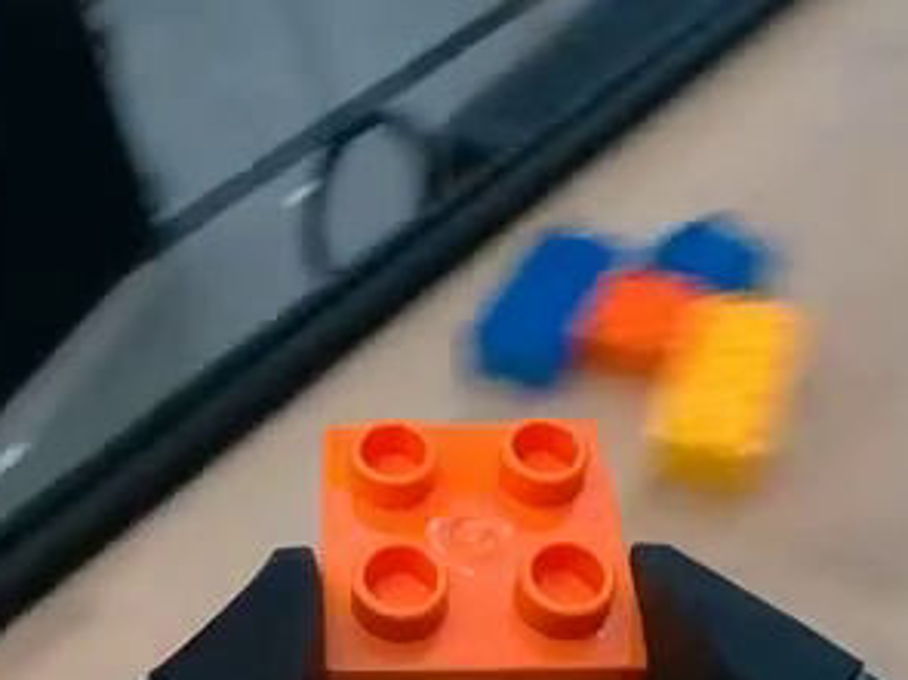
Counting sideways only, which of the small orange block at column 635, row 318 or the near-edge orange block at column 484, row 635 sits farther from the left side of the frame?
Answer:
The small orange block
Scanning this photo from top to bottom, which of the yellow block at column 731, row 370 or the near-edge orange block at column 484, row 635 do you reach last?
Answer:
The near-edge orange block
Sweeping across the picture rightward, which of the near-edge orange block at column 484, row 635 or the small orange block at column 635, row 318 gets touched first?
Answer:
The near-edge orange block
